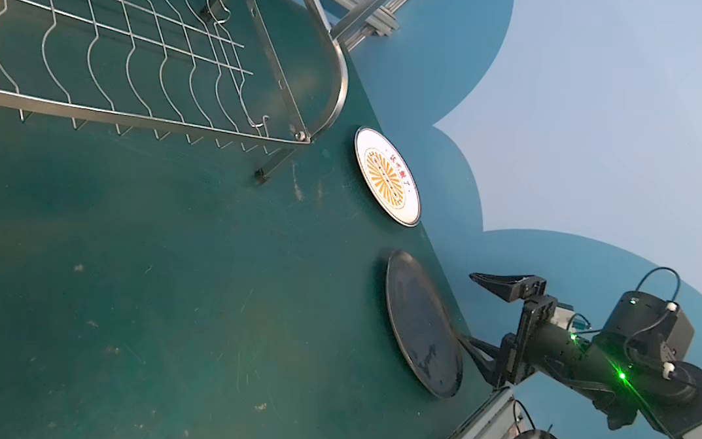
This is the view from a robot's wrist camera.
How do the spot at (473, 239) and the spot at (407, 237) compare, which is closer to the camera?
the spot at (407, 237)
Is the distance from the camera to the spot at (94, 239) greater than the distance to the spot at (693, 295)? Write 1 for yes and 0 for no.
0
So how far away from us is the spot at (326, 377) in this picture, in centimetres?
~45.7 cm
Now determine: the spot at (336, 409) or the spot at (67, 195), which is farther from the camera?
the spot at (336, 409)
